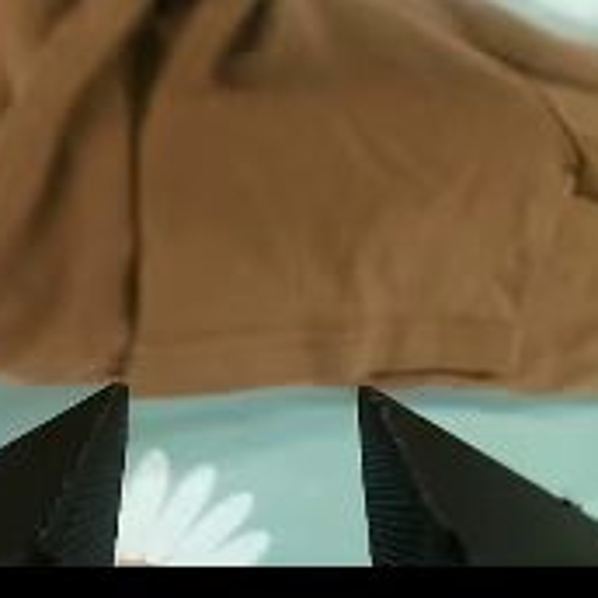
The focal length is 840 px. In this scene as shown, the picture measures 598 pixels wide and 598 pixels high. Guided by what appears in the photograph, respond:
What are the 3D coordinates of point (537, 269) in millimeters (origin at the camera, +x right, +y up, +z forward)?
(108, 14, 386)

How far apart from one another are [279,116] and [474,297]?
0.399 feet

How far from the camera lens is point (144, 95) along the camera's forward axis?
11.40 inches

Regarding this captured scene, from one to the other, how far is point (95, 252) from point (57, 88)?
56 mm

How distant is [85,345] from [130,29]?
11.1cm

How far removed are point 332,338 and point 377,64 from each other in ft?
0.365

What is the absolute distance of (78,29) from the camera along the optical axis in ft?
0.905

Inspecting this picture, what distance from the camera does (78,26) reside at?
27.6 centimetres

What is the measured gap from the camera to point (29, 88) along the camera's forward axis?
0.270 m

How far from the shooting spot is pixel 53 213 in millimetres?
279

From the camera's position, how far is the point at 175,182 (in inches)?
11.76

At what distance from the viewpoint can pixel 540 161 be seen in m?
0.379

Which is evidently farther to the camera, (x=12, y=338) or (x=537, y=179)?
(x=537, y=179)

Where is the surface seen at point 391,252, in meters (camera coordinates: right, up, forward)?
(0.038, 0.019, 0.347)

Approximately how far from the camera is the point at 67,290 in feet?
0.931

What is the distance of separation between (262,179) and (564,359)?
0.588ft

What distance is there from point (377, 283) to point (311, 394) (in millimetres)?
53

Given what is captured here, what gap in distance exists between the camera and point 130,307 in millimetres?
295

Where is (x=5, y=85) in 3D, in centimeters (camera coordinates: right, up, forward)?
(-9.5, 7.0, 26.7)
